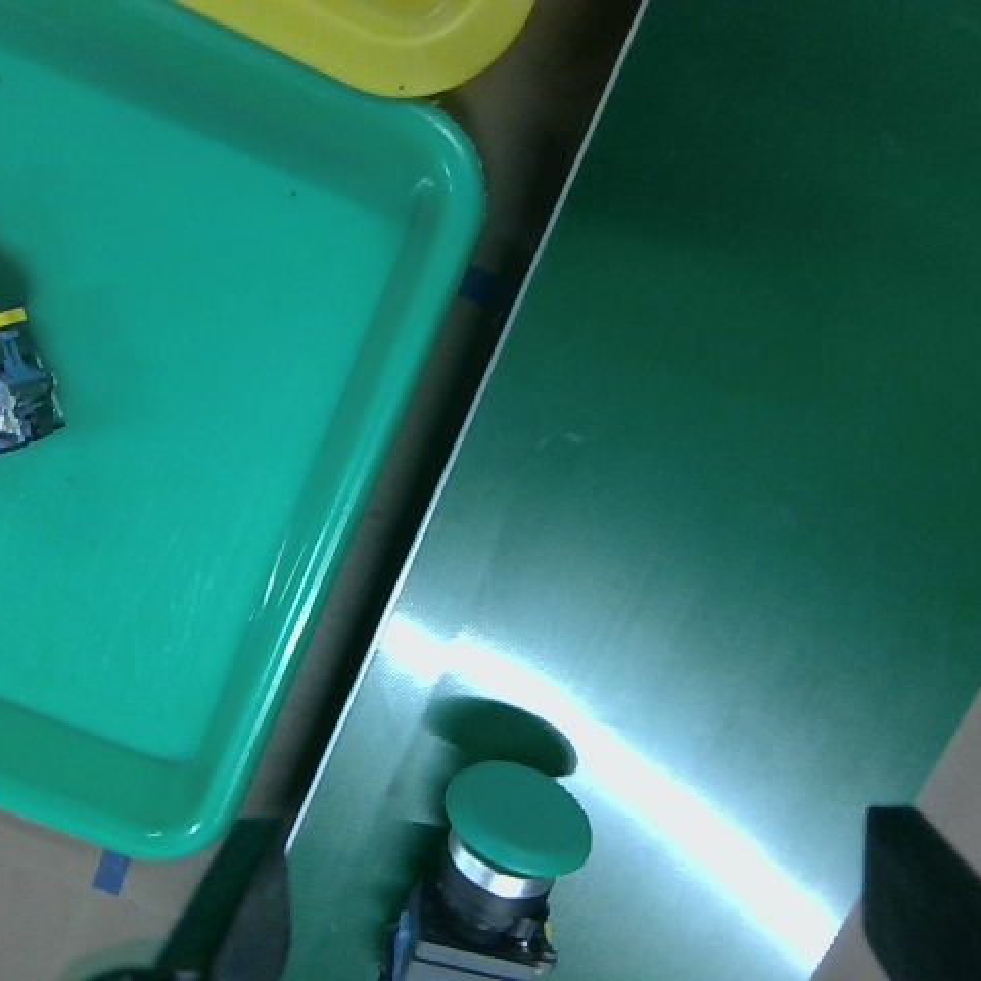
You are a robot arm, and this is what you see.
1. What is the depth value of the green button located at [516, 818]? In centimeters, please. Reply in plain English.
About 24.3 centimetres.
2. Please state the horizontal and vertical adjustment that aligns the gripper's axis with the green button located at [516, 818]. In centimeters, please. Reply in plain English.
It's 0.8 centimetres left and 3.5 centimetres down.
